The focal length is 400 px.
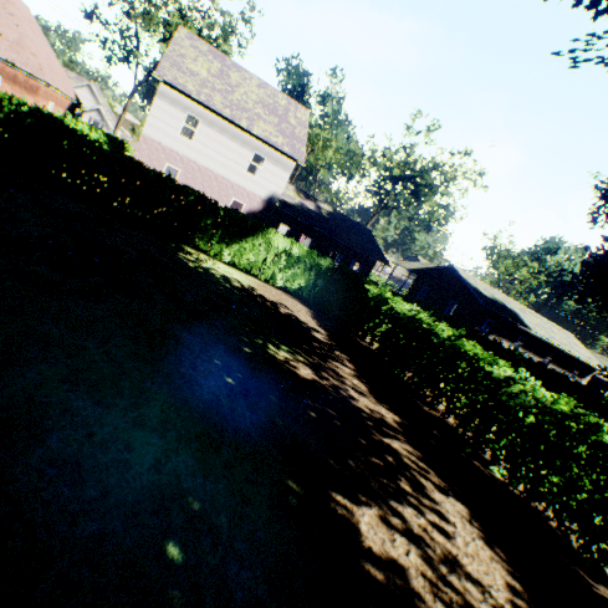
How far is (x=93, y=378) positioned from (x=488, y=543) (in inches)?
247

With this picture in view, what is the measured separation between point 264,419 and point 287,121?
1160 inches

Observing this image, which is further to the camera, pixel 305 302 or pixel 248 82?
pixel 248 82

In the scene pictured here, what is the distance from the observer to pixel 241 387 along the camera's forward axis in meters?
6.81

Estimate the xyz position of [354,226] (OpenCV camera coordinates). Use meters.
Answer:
(4.35, -6.80, 36.44)

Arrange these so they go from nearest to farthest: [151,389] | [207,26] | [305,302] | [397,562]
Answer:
1. [397,562]
2. [151,389]
3. [305,302]
4. [207,26]

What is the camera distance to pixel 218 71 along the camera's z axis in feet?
95.0

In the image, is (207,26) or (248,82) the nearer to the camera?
(248,82)

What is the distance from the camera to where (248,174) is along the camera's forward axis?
28812 millimetres

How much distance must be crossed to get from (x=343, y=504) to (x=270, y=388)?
108 inches

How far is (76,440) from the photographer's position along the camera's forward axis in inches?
147

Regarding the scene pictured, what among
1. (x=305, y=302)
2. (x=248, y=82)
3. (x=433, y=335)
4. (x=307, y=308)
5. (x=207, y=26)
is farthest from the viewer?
(x=207, y=26)

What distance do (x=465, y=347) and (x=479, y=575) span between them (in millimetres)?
6527

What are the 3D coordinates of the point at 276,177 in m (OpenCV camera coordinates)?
(-2.13, -9.19, 29.52)

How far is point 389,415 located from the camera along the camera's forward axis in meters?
9.47

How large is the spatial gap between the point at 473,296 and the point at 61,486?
135 feet

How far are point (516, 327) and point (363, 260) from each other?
19.1m

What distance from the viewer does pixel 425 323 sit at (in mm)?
13036

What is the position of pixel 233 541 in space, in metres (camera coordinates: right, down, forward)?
(-0.68, 2.26, 3.61)

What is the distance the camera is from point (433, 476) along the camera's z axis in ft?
24.4

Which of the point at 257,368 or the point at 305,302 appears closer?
the point at 257,368

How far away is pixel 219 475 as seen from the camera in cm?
437

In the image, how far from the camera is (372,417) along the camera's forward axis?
877cm
